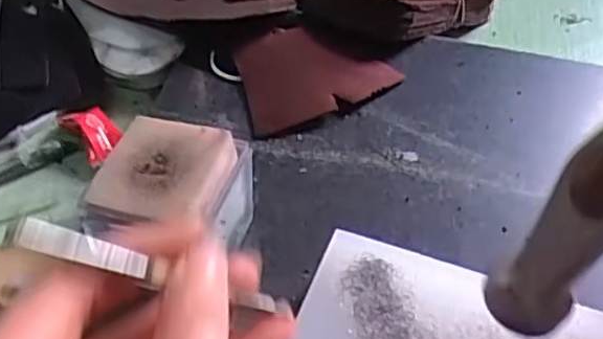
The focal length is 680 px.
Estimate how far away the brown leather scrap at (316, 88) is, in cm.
40.8
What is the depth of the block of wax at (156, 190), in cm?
30.4
